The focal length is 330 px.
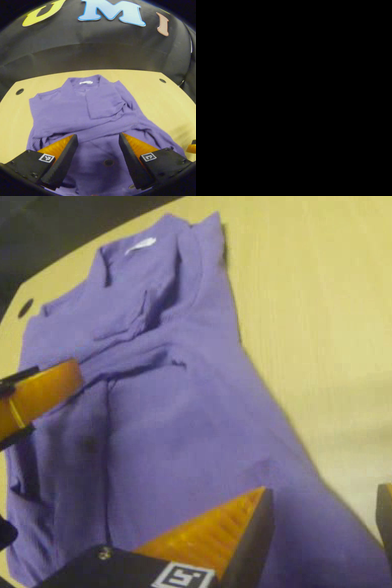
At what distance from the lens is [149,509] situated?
24.7cm

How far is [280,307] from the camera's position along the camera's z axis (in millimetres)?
273

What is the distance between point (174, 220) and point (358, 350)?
0.351 meters

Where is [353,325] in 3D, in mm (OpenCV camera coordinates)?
(121, -59, 226)

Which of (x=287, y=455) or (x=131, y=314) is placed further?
(x=131, y=314)

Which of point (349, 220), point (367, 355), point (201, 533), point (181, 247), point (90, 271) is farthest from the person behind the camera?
point (90, 271)

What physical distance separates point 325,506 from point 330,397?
0.088 meters

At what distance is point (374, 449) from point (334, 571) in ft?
0.310

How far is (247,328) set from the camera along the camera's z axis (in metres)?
0.282

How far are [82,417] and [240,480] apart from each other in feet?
0.602

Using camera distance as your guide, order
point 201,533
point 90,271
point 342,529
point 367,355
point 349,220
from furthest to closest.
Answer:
point 90,271 → point 349,220 → point 367,355 → point 342,529 → point 201,533

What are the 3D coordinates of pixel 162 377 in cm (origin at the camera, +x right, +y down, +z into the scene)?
(-3.0, -1.3, 29.1)

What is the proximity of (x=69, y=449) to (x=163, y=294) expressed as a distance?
0.199 metres

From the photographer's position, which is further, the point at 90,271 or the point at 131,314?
the point at 90,271

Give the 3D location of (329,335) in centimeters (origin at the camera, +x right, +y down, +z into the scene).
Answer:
(10.4, -5.0, 23.4)

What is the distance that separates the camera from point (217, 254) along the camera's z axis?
324 millimetres

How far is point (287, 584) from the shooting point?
166mm

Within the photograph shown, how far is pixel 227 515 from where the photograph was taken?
130mm

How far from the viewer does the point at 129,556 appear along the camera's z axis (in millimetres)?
89

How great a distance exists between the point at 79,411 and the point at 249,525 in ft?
0.831

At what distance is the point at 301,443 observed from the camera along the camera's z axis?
0.213 meters

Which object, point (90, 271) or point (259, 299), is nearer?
point (259, 299)

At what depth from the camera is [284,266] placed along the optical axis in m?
0.294
